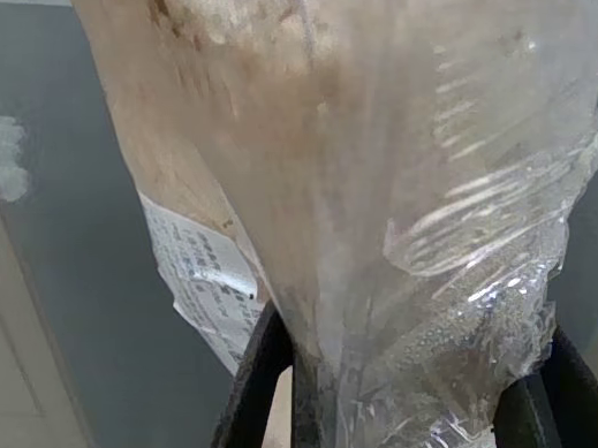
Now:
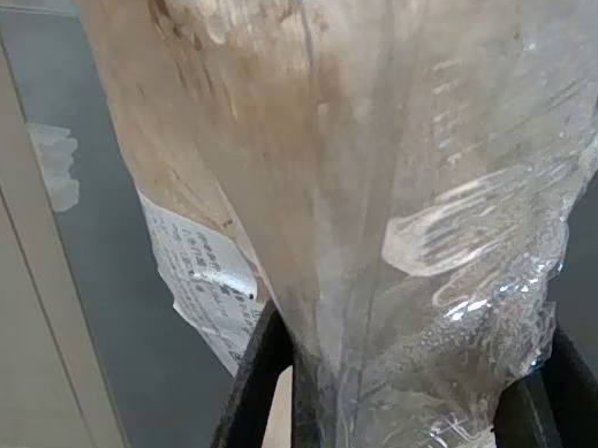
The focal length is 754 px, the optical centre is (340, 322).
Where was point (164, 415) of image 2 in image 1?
[125, 405]
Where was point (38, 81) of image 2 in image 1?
out of view
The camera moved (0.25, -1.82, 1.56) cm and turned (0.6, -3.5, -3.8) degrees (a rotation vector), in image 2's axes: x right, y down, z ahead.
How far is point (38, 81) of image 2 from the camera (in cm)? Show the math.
In image 1: out of view, so can't triangulate
Depth ≈ 56.6 cm
